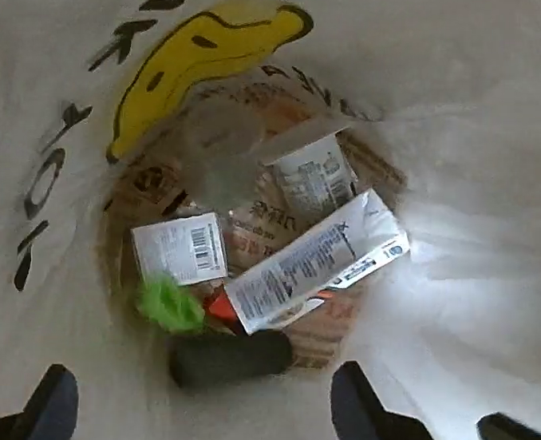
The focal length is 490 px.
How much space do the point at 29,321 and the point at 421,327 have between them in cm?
22.7

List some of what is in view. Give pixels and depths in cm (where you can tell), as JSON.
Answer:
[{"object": "clear plastic cup", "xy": [227, 156]}, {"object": "green blurred scrap", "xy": [167, 304], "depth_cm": 30.1}, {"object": "milk carton", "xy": [315, 264], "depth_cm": 30.9}, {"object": "white bin liner", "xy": [482, 56], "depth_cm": 15.6}, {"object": "black foam cylinder", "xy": [231, 357], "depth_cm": 30.4}]

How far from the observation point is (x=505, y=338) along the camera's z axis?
224 mm

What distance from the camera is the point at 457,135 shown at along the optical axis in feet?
0.719

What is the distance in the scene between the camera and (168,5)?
5.08 inches

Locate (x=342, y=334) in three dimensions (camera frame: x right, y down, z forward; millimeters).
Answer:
(54, 82, 348)

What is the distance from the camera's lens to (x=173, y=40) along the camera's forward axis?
16.1 centimetres

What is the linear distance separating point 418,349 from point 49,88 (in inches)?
9.93

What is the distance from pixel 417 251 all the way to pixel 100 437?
0.734 feet

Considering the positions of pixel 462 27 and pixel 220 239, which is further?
pixel 220 239

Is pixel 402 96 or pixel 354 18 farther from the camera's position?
pixel 402 96

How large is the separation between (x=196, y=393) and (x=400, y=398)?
4.85 inches

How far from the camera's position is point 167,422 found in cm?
23.9

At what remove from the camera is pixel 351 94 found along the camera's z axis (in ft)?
0.821

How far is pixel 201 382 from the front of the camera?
0.288 meters

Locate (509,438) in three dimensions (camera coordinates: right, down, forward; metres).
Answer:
(0.052, 0.044, 0.087)

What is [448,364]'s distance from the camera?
25.5 cm

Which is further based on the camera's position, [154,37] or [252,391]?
[252,391]
